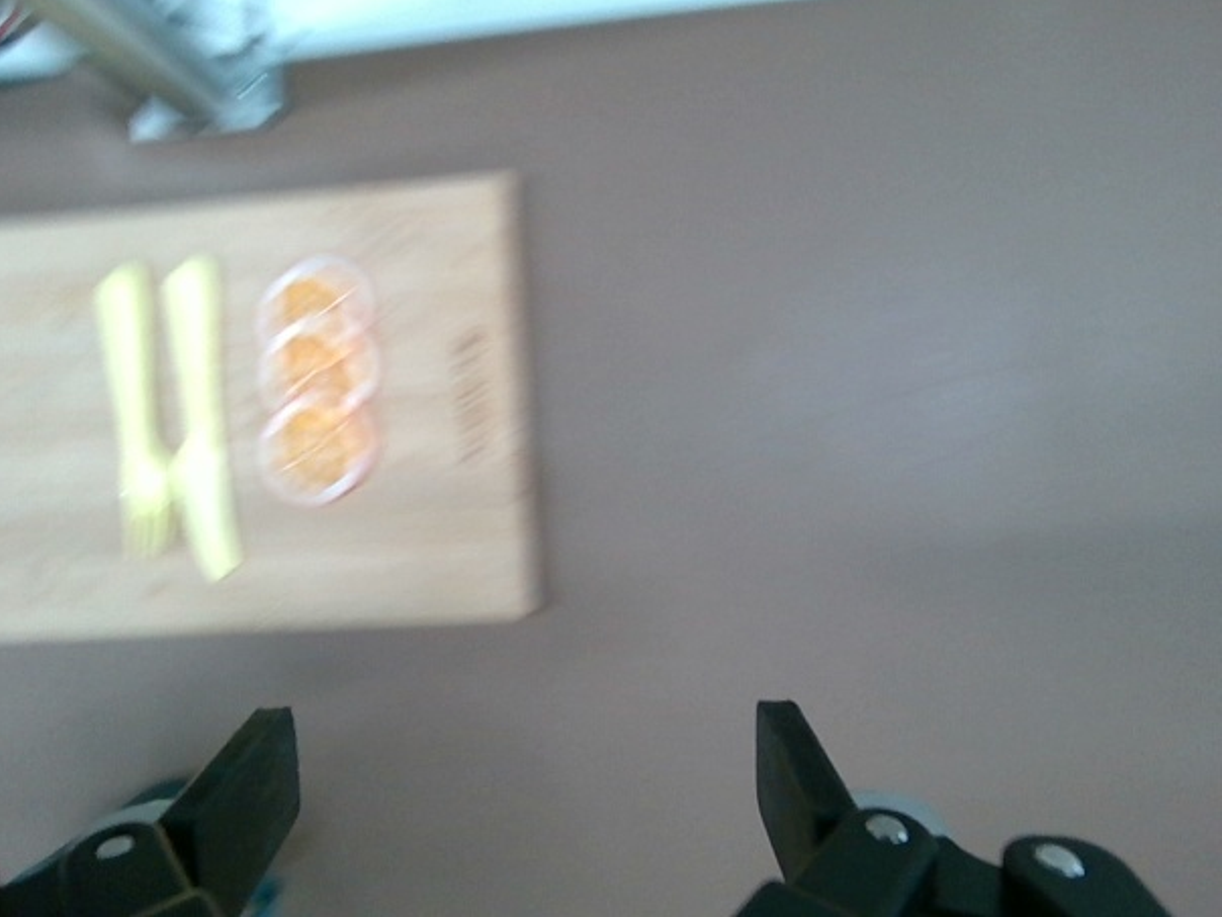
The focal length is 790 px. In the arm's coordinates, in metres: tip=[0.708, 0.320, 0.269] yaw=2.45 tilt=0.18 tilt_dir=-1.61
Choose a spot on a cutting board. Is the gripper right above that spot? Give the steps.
Cutting board: at (427, 543)
Where the gripper would land: (609, 556)
Gap right in the picture: about -0.098 m
Gap up in the picture: about 0.009 m
Picture right, in the arm's axes = (cos(yaw), sin(yaw)) = (cos(2.45), sin(2.45)) = (-0.770, 0.638)
Picture up, in the arm's axes = (-sin(yaw), cos(yaw)) = (-0.638, -0.770)
Move = gap right * picture right + gap up * picture up = -0.098 * (-0.770, 0.638) + 0.009 * (-0.638, -0.770) = (0.070, -0.069) m
Target = tip + move = (0.708, 0.320) + (0.070, -0.069) = (0.778, 0.251) m
Length of the move = sqrt(0.070^2 + (-0.069)^2) = 0.098 m
Lined up (within 0.02 m)? 0.098 >= 0.02, so no
